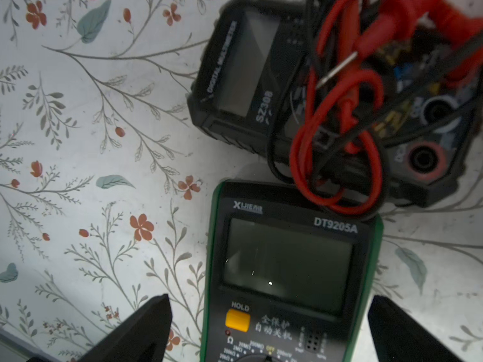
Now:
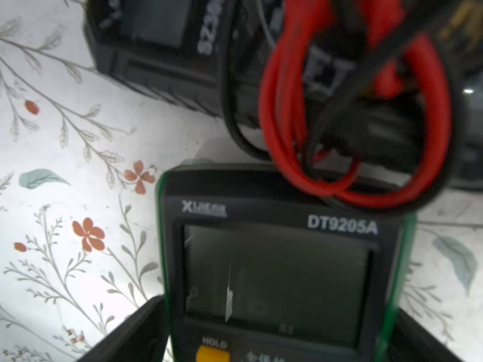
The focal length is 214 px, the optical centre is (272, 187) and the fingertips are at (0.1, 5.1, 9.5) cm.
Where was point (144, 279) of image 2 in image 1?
[178, 266]
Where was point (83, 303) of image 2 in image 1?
[124, 283]
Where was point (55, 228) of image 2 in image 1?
[116, 220]
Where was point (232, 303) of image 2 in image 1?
[255, 278]
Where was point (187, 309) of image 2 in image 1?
[223, 279]
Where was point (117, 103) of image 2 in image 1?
[182, 135]
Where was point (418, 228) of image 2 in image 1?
[384, 239]
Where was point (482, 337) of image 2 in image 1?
[433, 330]
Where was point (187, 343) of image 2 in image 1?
[220, 305]
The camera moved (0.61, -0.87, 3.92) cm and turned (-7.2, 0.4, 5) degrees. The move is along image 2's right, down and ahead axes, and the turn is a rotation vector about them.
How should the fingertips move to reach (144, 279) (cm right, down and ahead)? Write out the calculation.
In image 1: (178, 266)
Lens distortion: small
Corrected for the turn = (178, 266) rotated by (7.2, -0.4, -5) degrees = (186, 244)
Shift in x = 186 - 144 = 42 px
Pixels from centre = 186 - 272 = -86 px
Depth = (focal length · move right - pixels from centre · move ahead) / shift = (214 · 0.61 - (-86) · 3.92) / 42 = (130.54 - (-337.12)) / 42 = 467.66 / 42 = 11.1 cm
Right of the camera ≈ -6.7 cm
Down from the camera ≈ 4.4 cm
From the fingertips = (right, down, depth) - fingertips = (-6.7, 4.4, 11.1) - (0.1, 5.1, 9.5) = (-6.8, -0.7, 1.6) cm
Between the fingers? no
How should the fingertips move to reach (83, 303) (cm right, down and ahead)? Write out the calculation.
In image 1: (124, 283)
Lens distortion: small
Corrected for the turn = (124, 283) rotated by (7.2, -0.4, -5) degrees = (137, 264)
Shift in x = 137 - 83 = 54 px
Pixels from centre = 137 - 272 = -135 px
Depth = (focal length · move right - pixels from centre · move ahead) / shift = (214 · 0.61 - (-135) · 3.92) / 54 = (130.54 - (-529.2)) / 54 = 659.74 / 54 = 12.2 cm
Right of the camera ≈ -10.8 cm
Down from the camera ≈ 6.2 cm
From the fingertips = (right, down, depth) - fingertips = (-10.8, 6.2, 12.2) - (0.1, 5.1, 9.5) = (-10.9, 1.1, 2.7) cm
Between the fingers? no
